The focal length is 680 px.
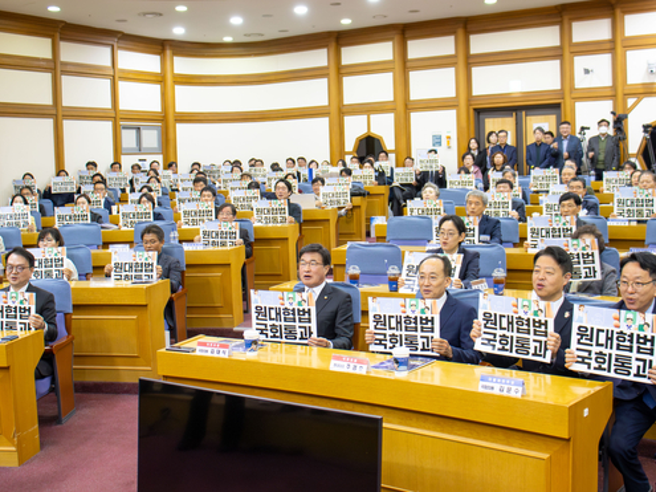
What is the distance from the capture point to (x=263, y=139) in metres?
16.8

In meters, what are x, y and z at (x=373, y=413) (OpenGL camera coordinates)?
(0.18, -0.68, -2.73)

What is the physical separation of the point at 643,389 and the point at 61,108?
538 inches

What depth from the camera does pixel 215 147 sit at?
663 inches

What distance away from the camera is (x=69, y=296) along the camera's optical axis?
4.77 metres

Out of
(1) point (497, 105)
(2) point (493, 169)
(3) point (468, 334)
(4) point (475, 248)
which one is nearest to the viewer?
(3) point (468, 334)

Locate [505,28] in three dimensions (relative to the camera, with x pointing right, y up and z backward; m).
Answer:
(3.69, 4.51, -13.88)

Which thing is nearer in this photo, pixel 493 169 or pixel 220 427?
pixel 220 427

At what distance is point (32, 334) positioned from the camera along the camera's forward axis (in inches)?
160

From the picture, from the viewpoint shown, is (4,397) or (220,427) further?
(4,397)

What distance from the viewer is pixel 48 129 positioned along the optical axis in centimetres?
1406

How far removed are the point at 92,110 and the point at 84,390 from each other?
35.3ft

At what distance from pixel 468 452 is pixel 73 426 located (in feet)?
10.1

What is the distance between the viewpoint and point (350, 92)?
1558 cm

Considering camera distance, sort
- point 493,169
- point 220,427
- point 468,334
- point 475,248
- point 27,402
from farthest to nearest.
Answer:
point 493,169 > point 475,248 > point 27,402 > point 468,334 > point 220,427

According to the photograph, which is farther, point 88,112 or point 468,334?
point 88,112

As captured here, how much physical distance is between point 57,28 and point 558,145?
10139 millimetres

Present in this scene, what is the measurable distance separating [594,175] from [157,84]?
10170 mm

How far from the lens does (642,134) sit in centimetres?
1277

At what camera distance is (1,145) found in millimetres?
13305

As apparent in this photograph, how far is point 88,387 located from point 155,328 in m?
0.72

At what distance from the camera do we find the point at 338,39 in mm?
15589

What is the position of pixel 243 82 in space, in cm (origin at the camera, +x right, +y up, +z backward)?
(-209, 402, -1679)
